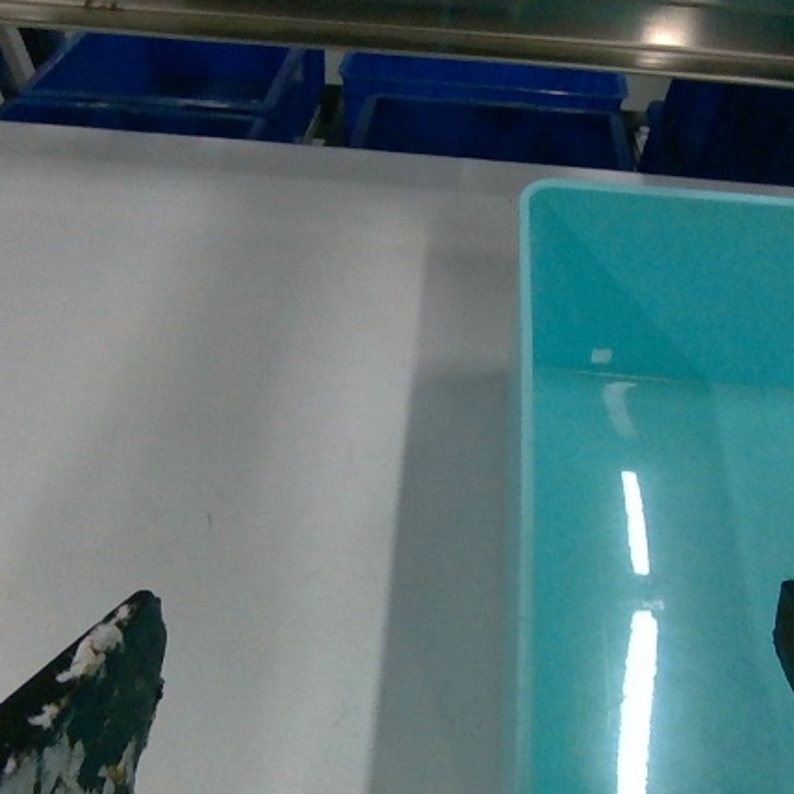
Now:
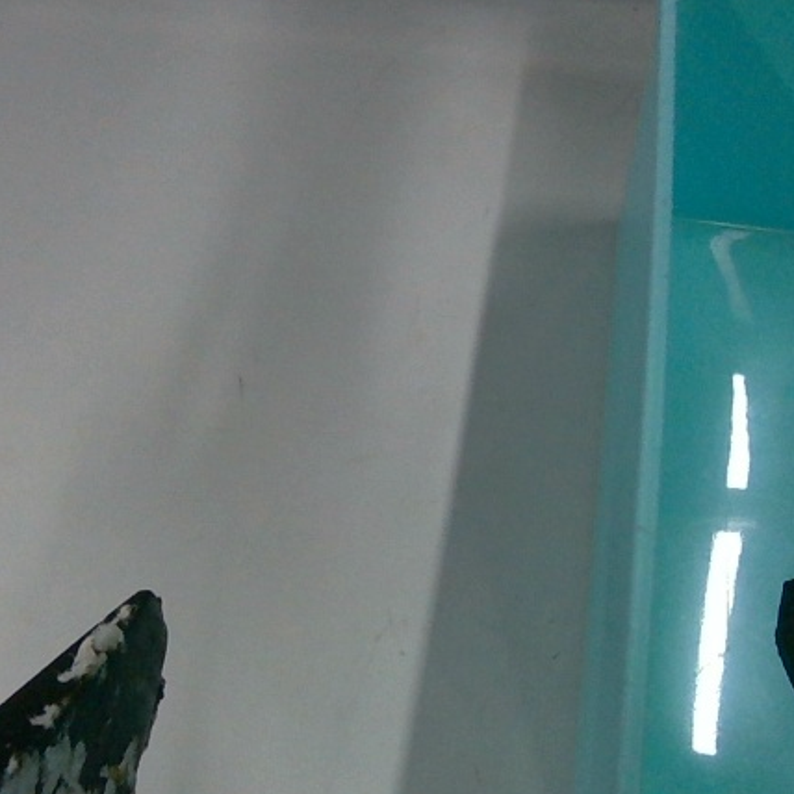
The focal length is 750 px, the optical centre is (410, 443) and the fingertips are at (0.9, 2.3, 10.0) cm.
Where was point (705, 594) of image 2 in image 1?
[624, 664]
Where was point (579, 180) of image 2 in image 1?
[476, 339]
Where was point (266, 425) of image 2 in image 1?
[231, 551]
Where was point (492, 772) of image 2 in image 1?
out of view
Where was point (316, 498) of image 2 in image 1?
[276, 608]
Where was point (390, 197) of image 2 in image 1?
[322, 355]
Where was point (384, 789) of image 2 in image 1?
out of view
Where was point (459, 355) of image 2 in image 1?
[388, 486]
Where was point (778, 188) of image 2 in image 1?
[620, 346]
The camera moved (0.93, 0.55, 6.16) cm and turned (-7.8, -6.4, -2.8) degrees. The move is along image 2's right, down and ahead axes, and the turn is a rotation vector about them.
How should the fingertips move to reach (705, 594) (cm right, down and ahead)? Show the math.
In image 1: (624, 664)
Lens distortion: small
Corrected for the turn = (624, 664) rotated by (7.8, 6.4, 2.8) degrees = (701, 575)
Disparity in y = 575 - 594 = -19 px
Pixels from centre = 575 - 443 = 132 px
Depth = (focal length * move down - pixels from centre * move ahead) / disparity = (750 * 0.55 - 132 * 6.16) / (-19) = (412.5 - 813.12) / (-19) = -400.62 / (-19) = 21.1 cm
Right of the camera = (x - centre x) * depth / focal length = (705 - 410) * 21.1 / 750 = 8.3 cm
Down from the camera = (y - centre y) * depth / focal length = (594 - 443) * 21.1 / 750 = 4.2 cm
From the fingertips = (right, down, depth) - fingertips = (8.3, 4.2, 21.1) - (0.9, 2.3, 10.0) = (7.4, 1.9, 11.1) cm
Would closing now pinch that exact spot? no
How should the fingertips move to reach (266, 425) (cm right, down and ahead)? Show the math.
In image 1: (231, 551)
Lens distortion: small
Corrected for the turn = (231, 551) rotated by (7.8, 6.4, 2.8) degrees = (317, 440)
Disparity in x = 317 - 266 = 51 px
Pixels from centre = 317 - 410 = -93 px
Depth = (focal length * move right - pixels from centre * move ahead) / disparity = (750 * 0.93 - (-93) * 6.16) / 51 = (697.5 - (-572.88)) / 51 = 1270.38 / 51 = 24.9 cm
Right of the camera = (x - centre x) * depth / focal length = (266 - 410) * 24.9 / 750 = -4.8 cm
Down from the camera = (y - centre y) * depth / focal length = (425 - 443) * 24.9 / 750 = -0.6 cm
From the fingertips = (right, down, depth) - fingertips = (-4.8, -0.6, 24.9) - (0.9, 2.3, 10.0) = (-5.7, -2.9, 14.9) cm
Would closing now pinch that exact spot? no
